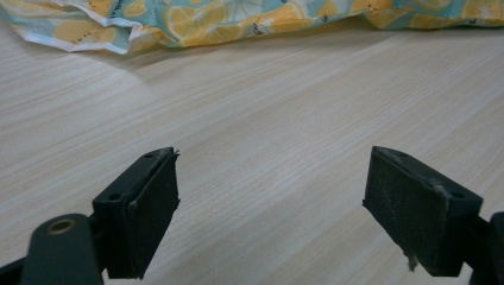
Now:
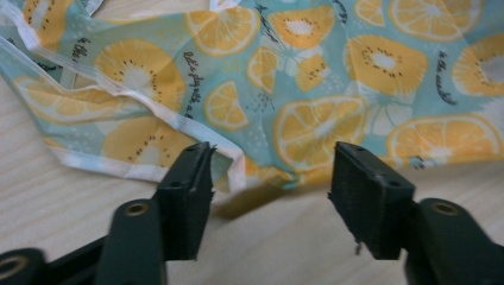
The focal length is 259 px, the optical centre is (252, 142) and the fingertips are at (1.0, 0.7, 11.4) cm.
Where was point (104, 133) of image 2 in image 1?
[54, 25]
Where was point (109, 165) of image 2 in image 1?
[59, 43]
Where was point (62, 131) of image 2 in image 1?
[24, 21]
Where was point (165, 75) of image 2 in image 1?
out of view
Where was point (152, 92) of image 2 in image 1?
[88, 5]
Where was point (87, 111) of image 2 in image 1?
[41, 10]
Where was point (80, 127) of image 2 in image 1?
[37, 20]
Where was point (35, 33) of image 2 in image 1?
out of view
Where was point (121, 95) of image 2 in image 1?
[66, 6]
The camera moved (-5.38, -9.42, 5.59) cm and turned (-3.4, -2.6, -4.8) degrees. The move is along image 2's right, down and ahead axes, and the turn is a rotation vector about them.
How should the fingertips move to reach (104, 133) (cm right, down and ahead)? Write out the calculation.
Match in image 1: (54, 25)
Lens distortion: small
Without the rotation = (54, 25) rotated by (3.4, 2.6, 4.8) degrees = (77, -6)
Parallax in y = -6 - 133 = -139 px
Pixels from centre = -6 - 142 = -148 px
Depth = (focal length · move down - pixels from centre · move ahead) / parallax = (259 · (-9.42) - (-148) · 5.59) / (-139) = (-2439.78 - (-827.32)) / (-139) = -1612.46 / (-139) = 11.6 cm
Right of the camera = (x - centre x) · depth / focal length = (104 - 252) · 11.6 / 259 = -6.6 cm
Down from the camera = (y - centre y) · depth / focal length = (133 - 142) · 11.6 / 259 = -0.4 cm
From the fingertips = (right, down, depth) - fingertips = (-6.6, -0.4, 11.6) - (1.0, 0.7, 11.4) = (-7.6, -1.1, 0.2) cm
If I closed now, would that point be between the fingertips? no
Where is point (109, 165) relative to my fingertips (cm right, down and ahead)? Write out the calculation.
Match in image 1: (59, 43)
Lens distortion: small
Without the rotation = (59, 43) rotated by (3.4, 2.6, 4.8) degrees = (81, 13)
Parallax in y = 13 - 165 = -152 px
Pixels from centre = 13 - 142 = -129 px
Depth = (focal length · move down - pixels from centre · move ahead) / parallax = (259 · (-9.42) - (-129) · 5.59) / (-152) = (-2439.78 - (-721.11)) / (-152) = -1718.67 / (-152) = 11.3 cm
Right of the camera = (x - centre x) · depth / focal length = (109 - 252) · 11.3 / 259 = -6.2 cm
Down from the camera = (y - centre y) · depth / focal length = (165 - 142) · 11.3 / 259 = 1.0 cm
From the fingertips = (right, down, depth) - fingertips = (-6.2, 1.0, 11.3) - (1.0, 0.7, 11.4) = (-7.2, 0.3, -0.1) cm
If I closed now, would that point be between the fingertips? no
